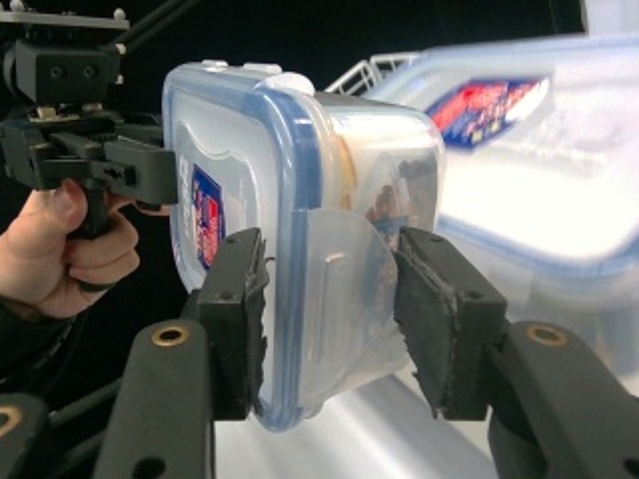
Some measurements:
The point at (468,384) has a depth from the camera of 7.8 cm.
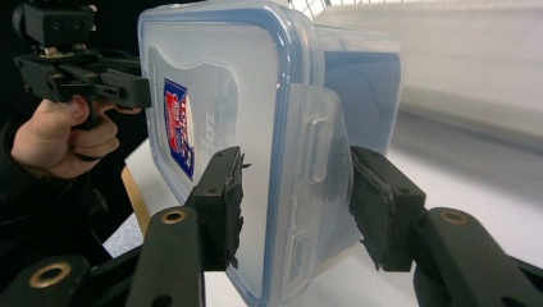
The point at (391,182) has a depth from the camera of 7.7 cm.
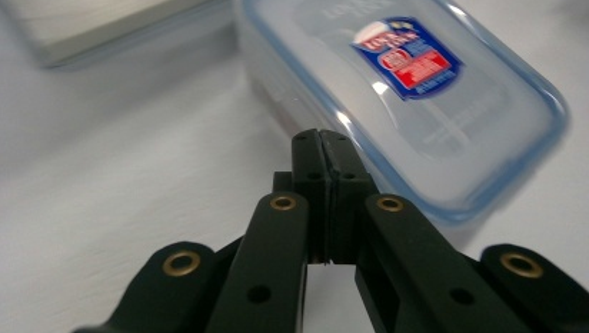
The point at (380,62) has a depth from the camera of 16.8 cm.
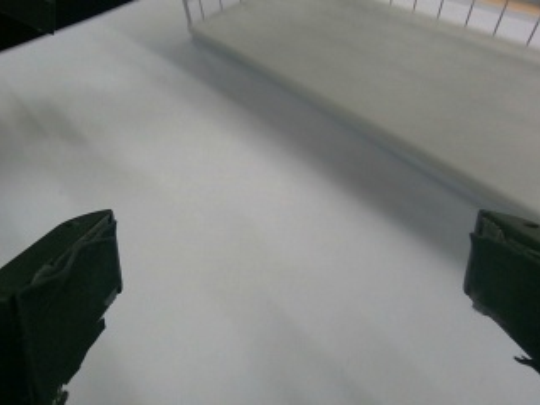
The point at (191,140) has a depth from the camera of 27.9 cm.
